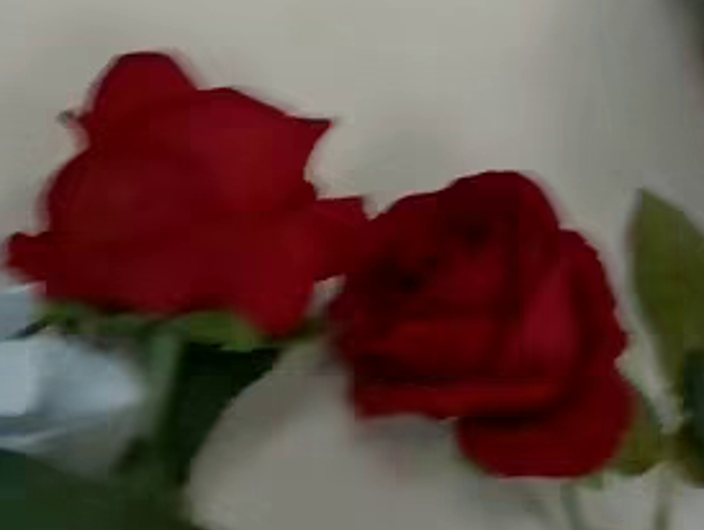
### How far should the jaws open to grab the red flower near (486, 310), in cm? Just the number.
7.8

